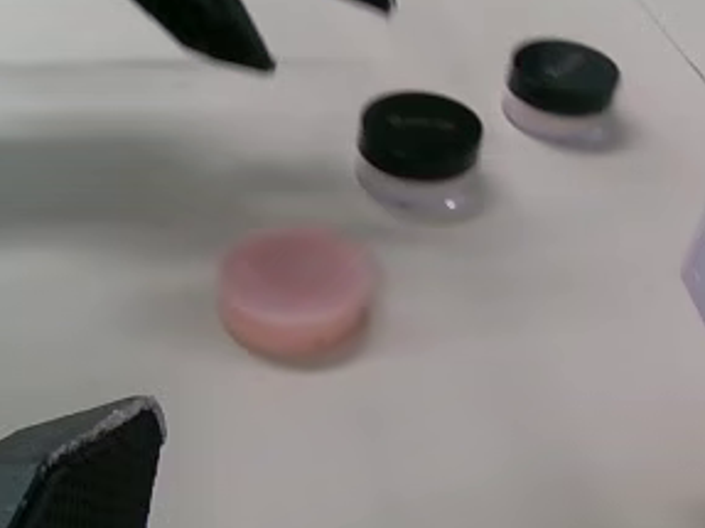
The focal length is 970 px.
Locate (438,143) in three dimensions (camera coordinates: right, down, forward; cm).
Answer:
(3.5, -4.9, 39.8)

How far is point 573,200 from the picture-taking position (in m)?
0.419

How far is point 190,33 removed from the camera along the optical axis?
1.001 feet

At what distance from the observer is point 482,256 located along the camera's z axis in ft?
1.263

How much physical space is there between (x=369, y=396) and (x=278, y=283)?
0.179ft

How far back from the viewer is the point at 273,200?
1.314 ft

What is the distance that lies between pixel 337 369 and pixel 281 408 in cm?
2.6

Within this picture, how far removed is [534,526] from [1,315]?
19.4 cm

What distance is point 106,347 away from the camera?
333mm

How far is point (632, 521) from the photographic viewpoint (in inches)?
11.40

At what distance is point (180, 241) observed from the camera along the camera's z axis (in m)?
0.377

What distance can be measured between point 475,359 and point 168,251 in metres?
0.123

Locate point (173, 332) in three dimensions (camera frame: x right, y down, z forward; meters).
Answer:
(-0.061, 0.024, 0.339)

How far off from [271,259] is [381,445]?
87mm

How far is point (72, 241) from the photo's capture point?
0.373 m

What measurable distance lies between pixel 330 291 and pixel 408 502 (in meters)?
0.086

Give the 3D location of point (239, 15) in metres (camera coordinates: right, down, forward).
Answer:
(-0.033, -0.074, 0.298)

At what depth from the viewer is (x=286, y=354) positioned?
334 mm
